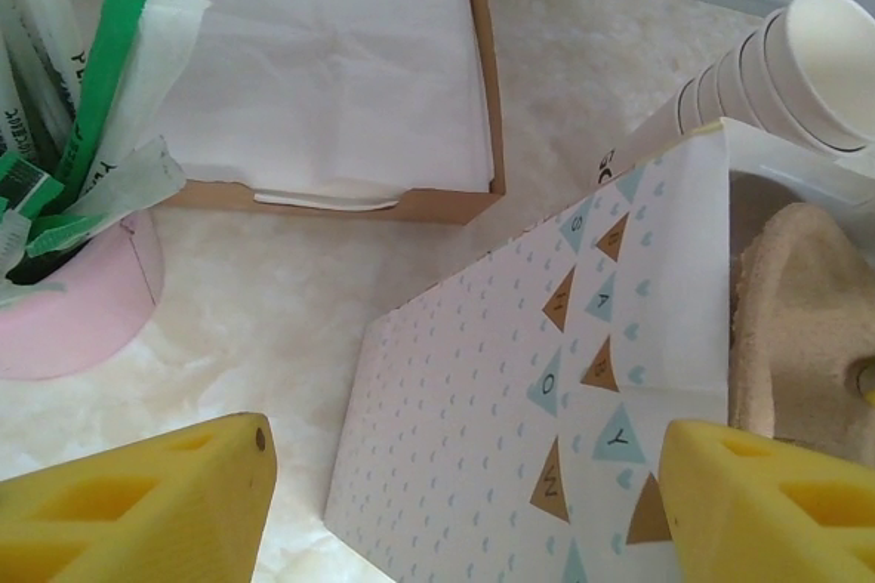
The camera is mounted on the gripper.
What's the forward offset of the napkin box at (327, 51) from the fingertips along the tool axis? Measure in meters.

0.286 meters

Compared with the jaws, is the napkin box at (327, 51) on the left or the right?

Left

